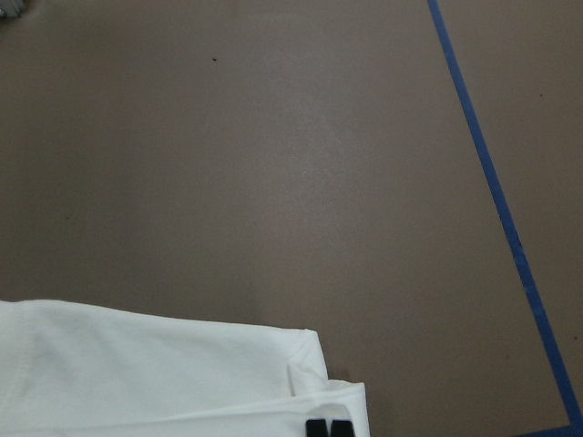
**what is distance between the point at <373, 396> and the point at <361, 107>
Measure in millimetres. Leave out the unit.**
224

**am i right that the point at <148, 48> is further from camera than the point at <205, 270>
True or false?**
True.

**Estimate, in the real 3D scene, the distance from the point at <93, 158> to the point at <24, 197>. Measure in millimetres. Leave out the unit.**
53

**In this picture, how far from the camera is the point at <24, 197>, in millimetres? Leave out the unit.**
296

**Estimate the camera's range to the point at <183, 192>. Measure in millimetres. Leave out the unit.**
309

